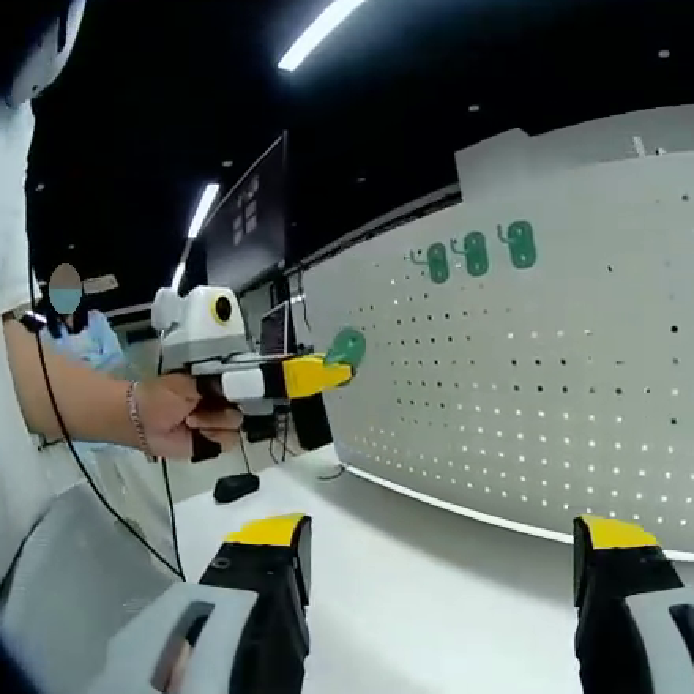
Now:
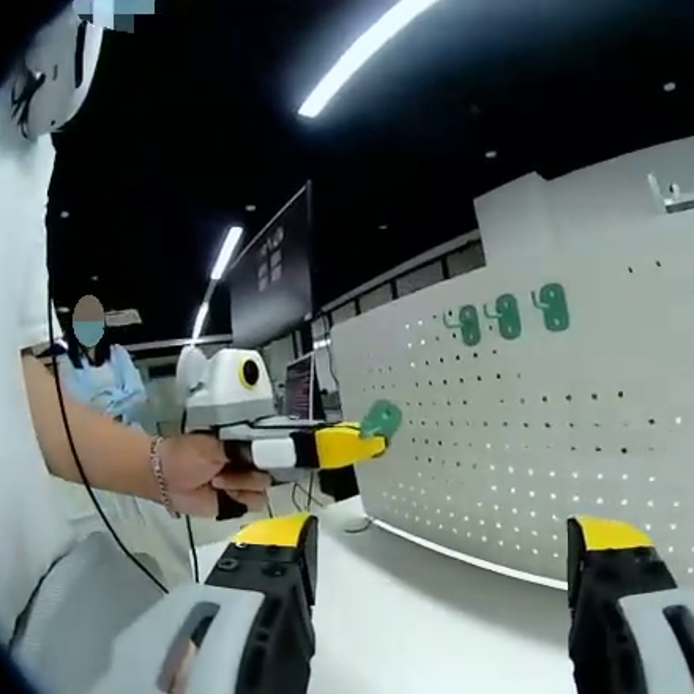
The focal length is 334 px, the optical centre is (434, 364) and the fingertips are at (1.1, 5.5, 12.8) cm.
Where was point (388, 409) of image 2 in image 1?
[353, 336]
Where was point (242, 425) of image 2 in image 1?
[214, 360]
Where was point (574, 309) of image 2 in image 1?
[542, 246]
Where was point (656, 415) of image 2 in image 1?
[627, 356]
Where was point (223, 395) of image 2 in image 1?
[196, 331]
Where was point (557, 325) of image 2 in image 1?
[524, 261]
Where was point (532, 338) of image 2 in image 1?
[499, 275]
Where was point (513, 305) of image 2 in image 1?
[481, 242]
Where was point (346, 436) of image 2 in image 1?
[313, 364]
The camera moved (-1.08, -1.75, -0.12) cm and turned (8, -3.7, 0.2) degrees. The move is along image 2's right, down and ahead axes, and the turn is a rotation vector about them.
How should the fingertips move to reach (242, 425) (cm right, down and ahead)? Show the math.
Match in image 1: (214, 360)
Lens distortion: too large to triangulate
Depth ≈ 23.8 cm
Right of the camera ≈ -15.8 cm
Down from the camera ≈ 5.0 cm
Offset = (right, down, depth) − fingertips = (-15.8, 5.0, 23.8) − (1.1, 5.5, 12.8) = (-16.9, -0.5, 11.0) cm
Between the fingers? no
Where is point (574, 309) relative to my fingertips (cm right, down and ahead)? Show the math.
Match in image 1: (542, 246)
Lens distortion: too large to triangulate
Depth ≈ 27.9 cm
Right of the camera ≈ 12.6 cm
Down from the camera ≈ -4.9 cm
Offset = (right, down, depth) − fingertips = (12.6, -4.9, 27.9) − (1.1, 5.5, 12.8) = (11.5, -10.4, 15.1) cm
Between the fingers? no
